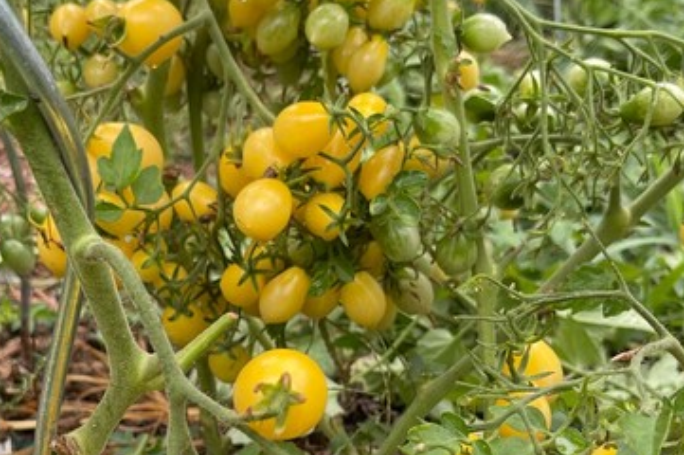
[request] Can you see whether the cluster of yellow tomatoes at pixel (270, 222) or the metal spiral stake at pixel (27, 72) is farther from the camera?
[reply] It would be the cluster of yellow tomatoes.
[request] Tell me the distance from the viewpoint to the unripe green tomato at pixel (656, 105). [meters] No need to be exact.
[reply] It's about 0.55 meters away.
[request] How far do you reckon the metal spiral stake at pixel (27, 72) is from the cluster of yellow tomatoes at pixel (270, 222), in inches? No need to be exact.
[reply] Roughly 4 inches.
